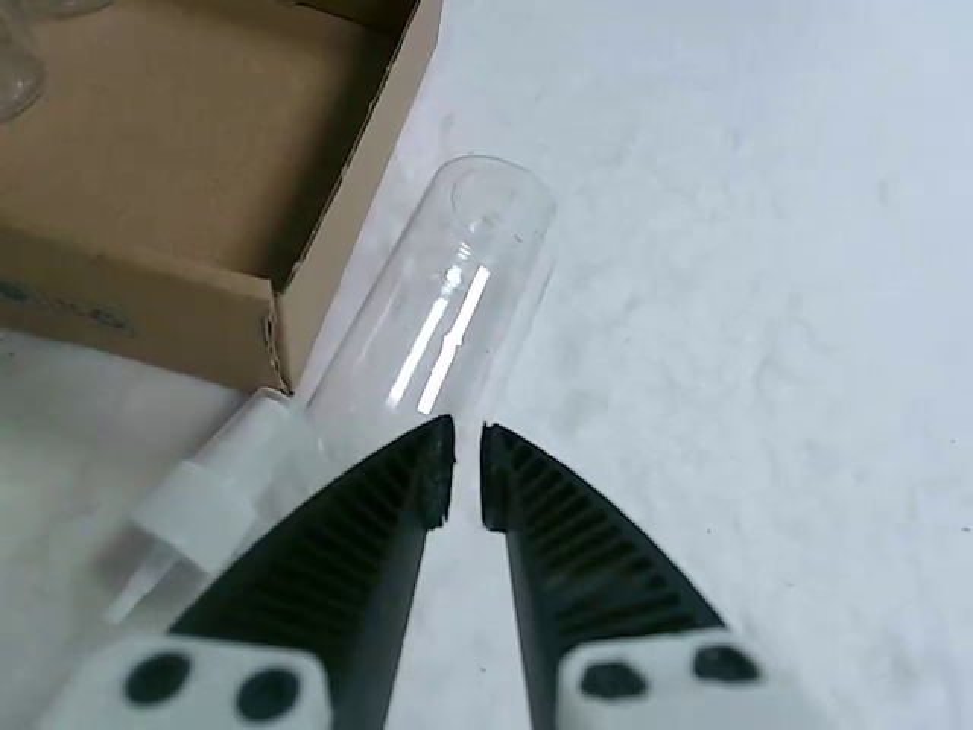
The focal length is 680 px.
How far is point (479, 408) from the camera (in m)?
0.188
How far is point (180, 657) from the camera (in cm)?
7.5
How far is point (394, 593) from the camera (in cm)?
10.1
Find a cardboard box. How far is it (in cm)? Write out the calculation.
Pixel: (190, 174)
Edges: (27, 111), (370, 202)
Apparent span = sqrt((370 - 27)^2 + (202 - 111)^2) = 355 px
True span ≈ 10.5 cm
Depth = focal length * true span / apparent span = 680 * 10.5 / 355 = 20.1 cm
